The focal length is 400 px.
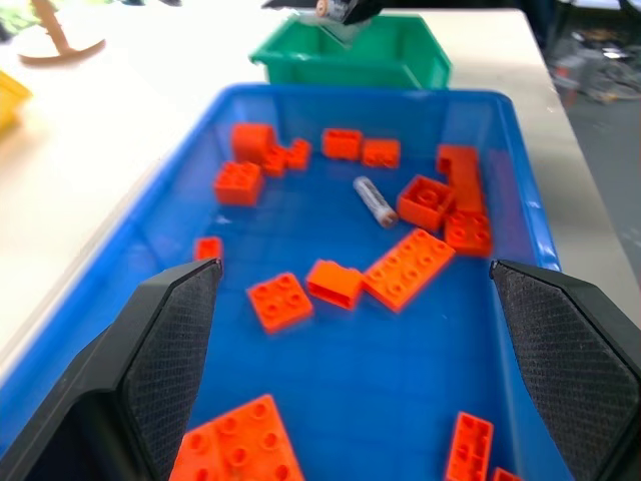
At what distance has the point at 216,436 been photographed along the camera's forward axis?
17.9 centimetres

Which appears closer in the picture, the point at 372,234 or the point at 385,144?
the point at 372,234

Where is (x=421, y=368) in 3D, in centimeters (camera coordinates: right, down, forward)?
(5.5, 6.5, 21.0)

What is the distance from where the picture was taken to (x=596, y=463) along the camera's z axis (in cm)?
6.4

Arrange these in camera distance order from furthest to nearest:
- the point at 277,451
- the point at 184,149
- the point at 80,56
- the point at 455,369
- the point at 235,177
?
the point at 80,56 → the point at 235,177 → the point at 184,149 → the point at 455,369 → the point at 277,451

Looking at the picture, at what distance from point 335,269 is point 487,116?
0.181 meters

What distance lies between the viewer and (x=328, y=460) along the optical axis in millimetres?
182

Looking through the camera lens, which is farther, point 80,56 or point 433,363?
point 80,56

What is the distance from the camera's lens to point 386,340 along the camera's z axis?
222 millimetres

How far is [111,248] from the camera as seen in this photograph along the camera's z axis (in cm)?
20.6

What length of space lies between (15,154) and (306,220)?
1.086 feet

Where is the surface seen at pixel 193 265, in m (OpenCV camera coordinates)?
(-0.030, 0.005, 0.094)

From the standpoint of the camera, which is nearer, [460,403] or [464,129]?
[460,403]

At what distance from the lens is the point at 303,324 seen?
23.2 centimetres

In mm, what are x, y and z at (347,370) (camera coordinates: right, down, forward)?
(15, 67, 212)

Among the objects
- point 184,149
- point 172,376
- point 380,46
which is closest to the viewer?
point 172,376

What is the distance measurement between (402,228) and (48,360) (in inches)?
8.52

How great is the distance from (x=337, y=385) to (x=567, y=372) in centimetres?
14.8

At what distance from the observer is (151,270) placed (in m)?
0.235

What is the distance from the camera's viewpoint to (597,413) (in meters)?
0.064

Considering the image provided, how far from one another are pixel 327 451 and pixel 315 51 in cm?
39.3

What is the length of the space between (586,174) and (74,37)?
70.4cm

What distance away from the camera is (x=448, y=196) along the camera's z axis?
0.272 meters
